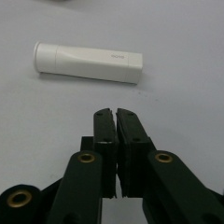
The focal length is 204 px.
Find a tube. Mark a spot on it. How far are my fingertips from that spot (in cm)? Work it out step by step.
Where the fingertips would meet: at (111, 123), depth ~ 11.2 cm
Tube: at (88, 63), depth ~ 16.5 cm
Forward = object depth - fingertip depth = 16.5 - 11.2 = 5.3 cm
Right of the fingertips ~ -1.5 cm
Down from the fingertips ~ -4.6 cm
Distance = sqrt(forward**2 + right**2 + down**2) = sqrt(5.3**2 + (-1.5)**2 + (-4.6)**2) = 7.2 cm
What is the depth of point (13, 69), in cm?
18.7
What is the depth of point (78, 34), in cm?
22.0
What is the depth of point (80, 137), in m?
0.145
